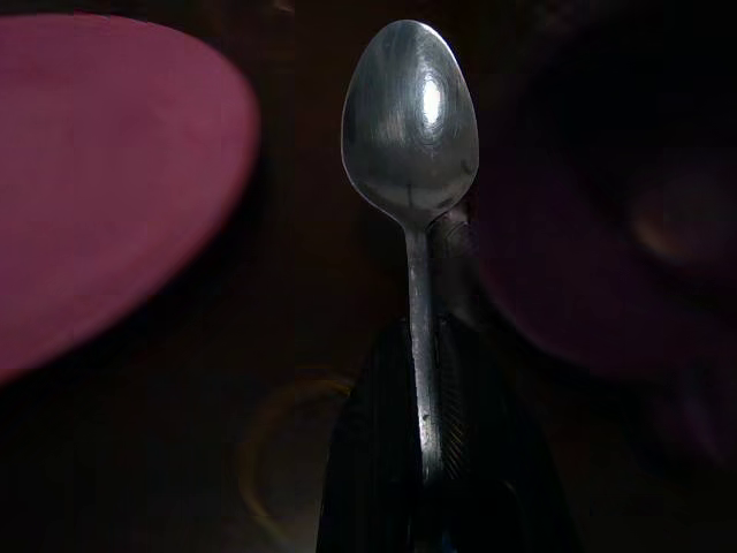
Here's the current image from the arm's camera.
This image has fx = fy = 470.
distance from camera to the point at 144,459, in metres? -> About 0.12 metres from the camera.
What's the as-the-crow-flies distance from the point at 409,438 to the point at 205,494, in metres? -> The distance is about 0.07 metres.
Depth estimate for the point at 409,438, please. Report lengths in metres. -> It's 0.07 metres away.
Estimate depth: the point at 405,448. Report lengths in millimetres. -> It's about 70 millimetres away.
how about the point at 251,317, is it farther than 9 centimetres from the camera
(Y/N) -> Y
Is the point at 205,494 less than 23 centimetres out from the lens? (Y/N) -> Y
